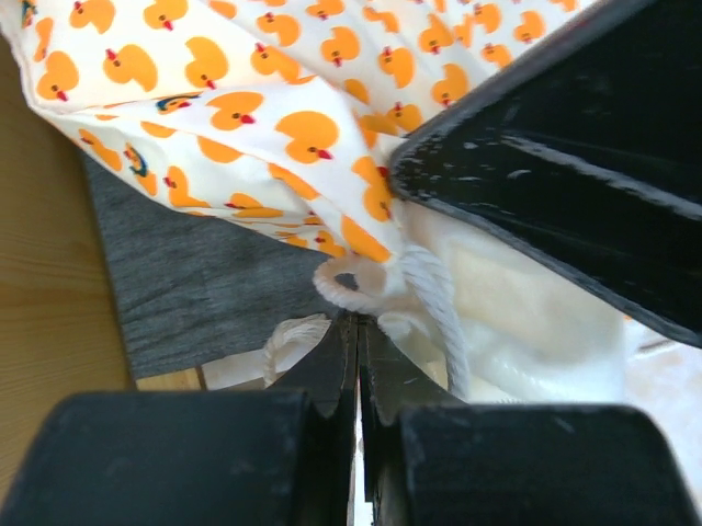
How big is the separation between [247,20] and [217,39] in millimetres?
24

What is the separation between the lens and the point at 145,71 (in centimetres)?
14.3

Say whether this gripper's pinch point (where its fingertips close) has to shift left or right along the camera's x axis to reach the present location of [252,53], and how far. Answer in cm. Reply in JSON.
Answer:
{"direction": "left", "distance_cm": 3.7}

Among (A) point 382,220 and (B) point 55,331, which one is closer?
(A) point 382,220

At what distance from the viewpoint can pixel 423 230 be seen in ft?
0.41

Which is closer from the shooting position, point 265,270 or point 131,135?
point 131,135

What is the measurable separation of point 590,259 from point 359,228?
0.05 metres

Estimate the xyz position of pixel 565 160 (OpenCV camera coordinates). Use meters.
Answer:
(0.041, -0.020, 0.083)

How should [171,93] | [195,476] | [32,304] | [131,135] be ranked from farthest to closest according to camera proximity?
[32,304] → [171,93] → [131,135] → [195,476]

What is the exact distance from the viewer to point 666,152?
7.2 cm

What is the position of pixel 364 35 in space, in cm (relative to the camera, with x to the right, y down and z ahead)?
(0.3, -9.1, 16.9)

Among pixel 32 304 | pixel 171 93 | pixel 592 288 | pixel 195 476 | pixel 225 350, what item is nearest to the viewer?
pixel 195 476

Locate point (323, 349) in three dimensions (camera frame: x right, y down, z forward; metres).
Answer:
(-0.008, 0.020, 0.103)

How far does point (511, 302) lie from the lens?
13.1 cm

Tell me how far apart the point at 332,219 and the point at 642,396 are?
13.03 inches

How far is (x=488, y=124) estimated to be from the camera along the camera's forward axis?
89 mm

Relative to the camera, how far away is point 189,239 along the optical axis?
24.5 cm

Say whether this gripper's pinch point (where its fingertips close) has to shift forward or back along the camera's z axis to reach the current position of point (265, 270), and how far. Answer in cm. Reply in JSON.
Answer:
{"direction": "forward", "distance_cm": 10.1}

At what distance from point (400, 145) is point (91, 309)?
7.47 inches

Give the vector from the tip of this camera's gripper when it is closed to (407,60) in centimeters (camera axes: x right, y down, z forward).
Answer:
(1.9, -10.1, 2.2)

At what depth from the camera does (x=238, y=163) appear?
0.331ft

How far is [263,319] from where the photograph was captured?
0.24m

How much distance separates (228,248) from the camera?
24.9cm

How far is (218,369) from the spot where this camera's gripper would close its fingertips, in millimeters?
134

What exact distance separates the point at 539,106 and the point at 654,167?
0.074ft

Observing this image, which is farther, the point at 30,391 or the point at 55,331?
the point at 55,331

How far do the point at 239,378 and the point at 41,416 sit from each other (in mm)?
106
